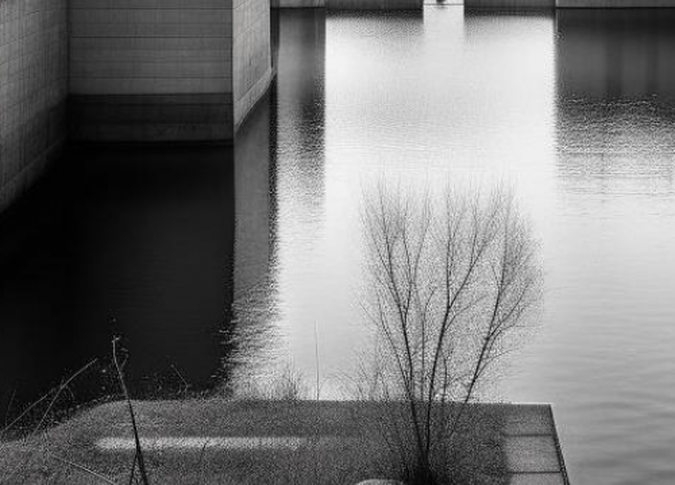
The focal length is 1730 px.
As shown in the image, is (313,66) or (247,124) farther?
(313,66)

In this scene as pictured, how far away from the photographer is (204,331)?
67.2 ft

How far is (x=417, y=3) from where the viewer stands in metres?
72.4

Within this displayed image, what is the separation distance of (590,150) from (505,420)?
18557 mm

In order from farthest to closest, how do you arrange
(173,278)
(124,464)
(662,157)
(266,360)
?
(662,157), (173,278), (266,360), (124,464)

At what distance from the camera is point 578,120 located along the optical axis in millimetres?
37766

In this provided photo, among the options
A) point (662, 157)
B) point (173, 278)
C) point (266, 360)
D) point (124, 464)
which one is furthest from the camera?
point (662, 157)

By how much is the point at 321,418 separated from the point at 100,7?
1952 cm

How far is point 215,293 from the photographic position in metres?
22.4

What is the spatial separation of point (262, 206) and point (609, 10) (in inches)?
1600

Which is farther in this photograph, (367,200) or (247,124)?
(247,124)

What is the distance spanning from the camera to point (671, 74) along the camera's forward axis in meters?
46.1

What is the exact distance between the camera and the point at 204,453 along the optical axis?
14.3m

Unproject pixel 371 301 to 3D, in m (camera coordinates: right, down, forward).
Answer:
(0.40, 0.70, 20.41)

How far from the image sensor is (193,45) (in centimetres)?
3367

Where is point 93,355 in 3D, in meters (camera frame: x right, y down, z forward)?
(-2.73, 1.27, 19.65)

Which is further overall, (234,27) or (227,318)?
(234,27)

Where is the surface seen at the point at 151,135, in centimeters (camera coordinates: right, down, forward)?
(-362, -208, 3397)

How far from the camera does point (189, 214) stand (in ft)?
91.7

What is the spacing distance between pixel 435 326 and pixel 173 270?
856cm

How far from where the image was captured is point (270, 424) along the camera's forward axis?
15384 millimetres

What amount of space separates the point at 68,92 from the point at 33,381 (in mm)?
15616

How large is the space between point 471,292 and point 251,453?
5.59 m
